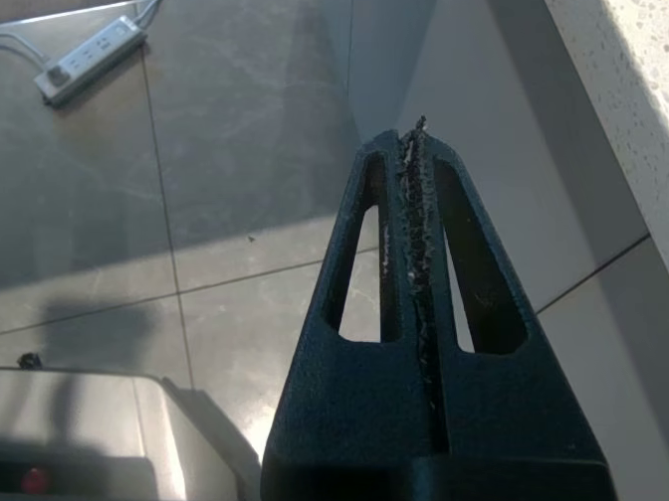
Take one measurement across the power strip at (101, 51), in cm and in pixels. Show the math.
Actual span ≈ 20.1 cm
Edge pixels: (43, 96), (136, 26)
Span in the image = √((136 - 43)² + (96 - 26)²) = 116 px
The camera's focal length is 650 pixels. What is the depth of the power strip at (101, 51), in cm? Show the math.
Distance from the camera = focal length · actual span / span in the image = 650 · 20.1 / 116 = 112.6 cm
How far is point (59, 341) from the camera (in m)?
0.96
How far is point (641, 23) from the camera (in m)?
0.25
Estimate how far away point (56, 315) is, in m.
0.97
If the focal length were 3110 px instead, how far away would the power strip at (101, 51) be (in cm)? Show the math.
Distance from the camera = focal length · actual span / span in the image = 3110 · 20.1 / 116 = 538.9 cm
